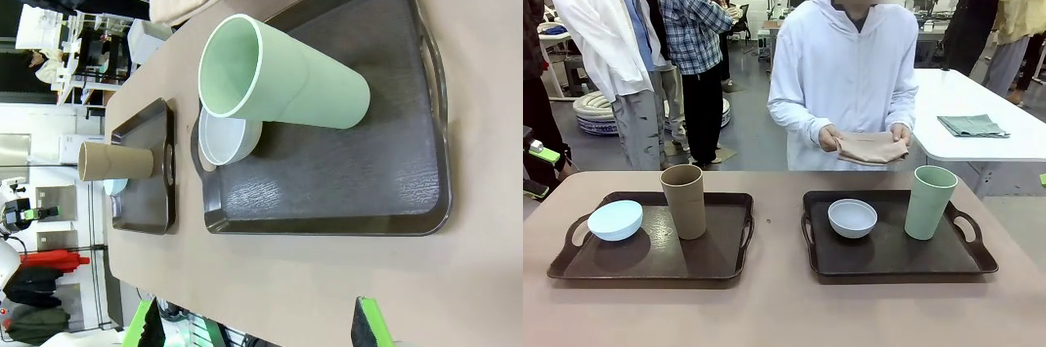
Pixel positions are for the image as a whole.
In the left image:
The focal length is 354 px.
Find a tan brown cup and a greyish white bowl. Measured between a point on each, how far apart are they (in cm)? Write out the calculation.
Tan brown cup: pixel (115, 163), depth ≈ 71.0 cm
Greyish white bowl: pixel (226, 141), depth ≈ 50.8 cm
Gap in the image plane ≈ 24.9 cm
Depth gap = 71.0 − 50.8 = 20.2 cm
Total distance = √(gap in the image plane² + depth gap²) = √(24.9² + 20.2²) = 32.1 cm
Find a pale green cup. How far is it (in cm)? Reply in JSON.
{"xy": [287, 70], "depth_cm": 25.3}
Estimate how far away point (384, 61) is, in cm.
32.5
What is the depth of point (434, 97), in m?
0.28
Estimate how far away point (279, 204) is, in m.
0.46
